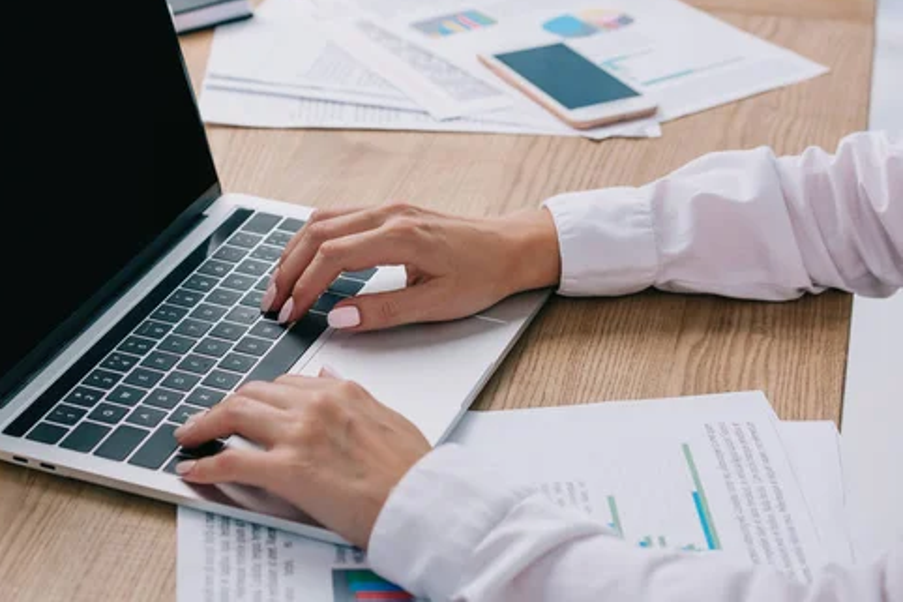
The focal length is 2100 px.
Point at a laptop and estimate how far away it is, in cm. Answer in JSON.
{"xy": [92, 214], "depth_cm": 114.6}
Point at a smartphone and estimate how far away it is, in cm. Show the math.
Pixel: (568, 85)
Edges: (480, 55), (649, 115)
Apparent size = √((649 - 480)² + (115 - 55)²) = 179 px
Physical size ≈ 12.2 cm
Distance = focal length × physical size / apparent size = 2100 × 12.2 / 179 = 143.1 cm
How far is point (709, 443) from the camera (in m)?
1.072
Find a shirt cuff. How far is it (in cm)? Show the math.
Pixel: (606, 240)
Edges: (591, 192), (622, 293)
Apparent size = √((622 - 591)² + (293 - 192)²) = 106 px
Physical size ≈ 6.1 cm
Distance = focal length × physical size / apparent size = 2100 × 6.1 / 106 = 120.8 cm
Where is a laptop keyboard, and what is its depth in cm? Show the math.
Pixel: (182, 349)
Edges: (47, 443), (373, 270)
Apparent size = √((373 - 47)² + (443 - 270)²) = 369 px
Physical size ≈ 19.5 cm
Distance = focal length × physical size / apparent size = 2100 × 19.5 / 369 = 111.0 cm
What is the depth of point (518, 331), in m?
1.153
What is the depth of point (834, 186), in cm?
122.7
